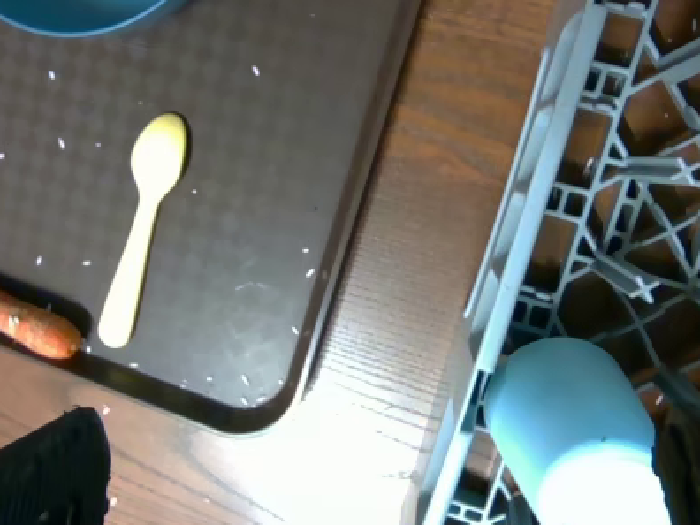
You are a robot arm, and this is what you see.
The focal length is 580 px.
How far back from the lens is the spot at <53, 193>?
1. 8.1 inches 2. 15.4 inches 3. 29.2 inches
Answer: 2. 15.4 inches
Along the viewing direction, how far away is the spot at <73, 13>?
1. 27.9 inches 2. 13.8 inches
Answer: 2. 13.8 inches
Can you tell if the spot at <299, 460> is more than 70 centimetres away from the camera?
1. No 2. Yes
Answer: 1. No
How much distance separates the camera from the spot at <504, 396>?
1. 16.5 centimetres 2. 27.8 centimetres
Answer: 2. 27.8 centimetres
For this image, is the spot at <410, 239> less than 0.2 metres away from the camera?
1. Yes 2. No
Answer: 2. No
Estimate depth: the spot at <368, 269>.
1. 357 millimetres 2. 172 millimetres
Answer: 1. 357 millimetres
